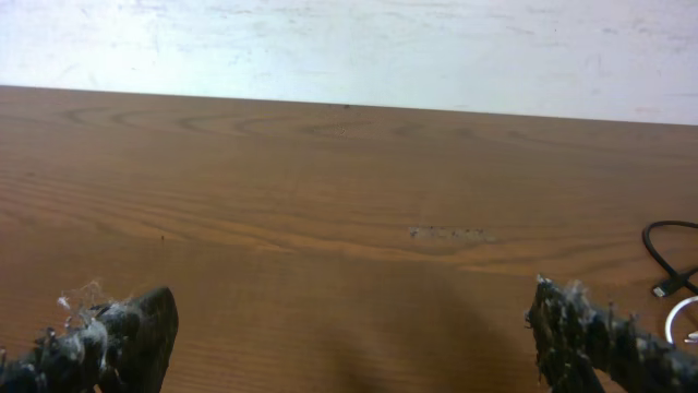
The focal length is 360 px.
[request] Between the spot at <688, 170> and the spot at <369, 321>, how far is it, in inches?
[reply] 17.9 in
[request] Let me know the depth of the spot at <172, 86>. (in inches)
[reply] 24.0 in
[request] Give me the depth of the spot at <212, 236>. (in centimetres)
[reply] 33.4 cm
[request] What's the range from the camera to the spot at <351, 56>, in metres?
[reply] 0.543 m
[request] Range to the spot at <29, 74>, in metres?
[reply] 0.634 m
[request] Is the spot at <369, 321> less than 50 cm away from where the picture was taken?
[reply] yes
